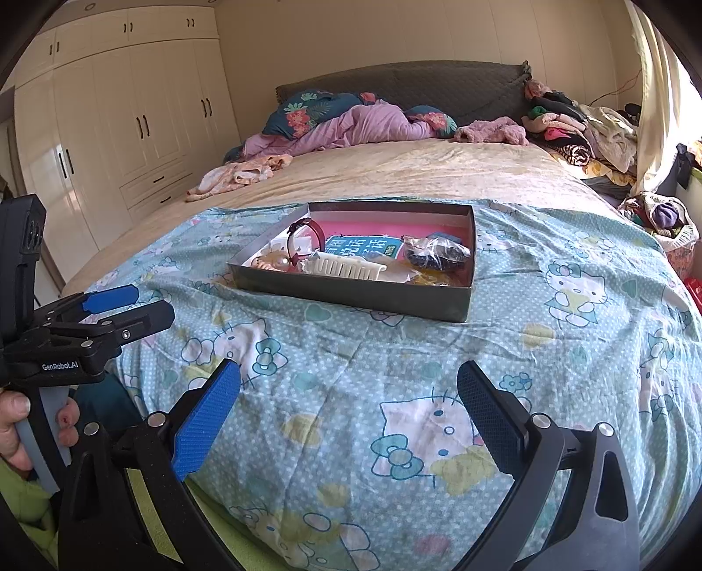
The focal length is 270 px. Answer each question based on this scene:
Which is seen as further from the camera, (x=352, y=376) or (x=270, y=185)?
(x=270, y=185)

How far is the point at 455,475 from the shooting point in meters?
0.14

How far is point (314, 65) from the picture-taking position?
1.85 m

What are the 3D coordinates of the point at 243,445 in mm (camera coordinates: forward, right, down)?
(181, -86, 128)

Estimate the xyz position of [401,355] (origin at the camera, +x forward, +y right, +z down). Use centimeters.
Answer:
(23.4, 4.7, 6.1)

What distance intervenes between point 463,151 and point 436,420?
1.11 meters

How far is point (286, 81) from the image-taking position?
2.02 metres

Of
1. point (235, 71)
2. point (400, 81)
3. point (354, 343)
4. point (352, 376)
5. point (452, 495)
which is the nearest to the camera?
point (452, 495)

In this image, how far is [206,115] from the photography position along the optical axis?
6.829 feet

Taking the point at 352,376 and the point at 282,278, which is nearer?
the point at 352,376

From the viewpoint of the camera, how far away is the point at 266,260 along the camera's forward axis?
35.3cm

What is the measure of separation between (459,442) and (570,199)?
0.66 m

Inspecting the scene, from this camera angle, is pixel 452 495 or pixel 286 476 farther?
pixel 286 476

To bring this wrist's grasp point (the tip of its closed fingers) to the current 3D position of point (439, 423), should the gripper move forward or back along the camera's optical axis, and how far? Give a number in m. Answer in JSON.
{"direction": "forward", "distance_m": 0.045}

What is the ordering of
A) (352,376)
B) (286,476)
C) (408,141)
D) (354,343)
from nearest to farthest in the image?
(286,476), (352,376), (354,343), (408,141)

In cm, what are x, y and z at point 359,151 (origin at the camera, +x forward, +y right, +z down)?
(120.3, 5.0, -66.9)

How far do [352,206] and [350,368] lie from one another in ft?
1.05

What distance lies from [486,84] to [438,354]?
2.12m

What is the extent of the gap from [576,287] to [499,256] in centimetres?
11.7

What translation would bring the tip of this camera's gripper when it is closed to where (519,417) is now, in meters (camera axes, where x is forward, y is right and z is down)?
(-0.064, 0.053, 0.004)

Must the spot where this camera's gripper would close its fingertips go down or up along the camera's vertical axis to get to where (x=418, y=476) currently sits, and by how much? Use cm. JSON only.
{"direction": "down", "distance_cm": 8.9}

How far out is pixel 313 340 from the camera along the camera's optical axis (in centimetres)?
26.3

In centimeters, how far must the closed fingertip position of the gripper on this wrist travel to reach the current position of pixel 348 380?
10.1

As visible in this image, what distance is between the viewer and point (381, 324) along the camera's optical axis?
0.26 m

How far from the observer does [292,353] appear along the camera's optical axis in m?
0.25

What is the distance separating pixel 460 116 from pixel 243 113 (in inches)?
89.22

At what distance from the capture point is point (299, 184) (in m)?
0.80
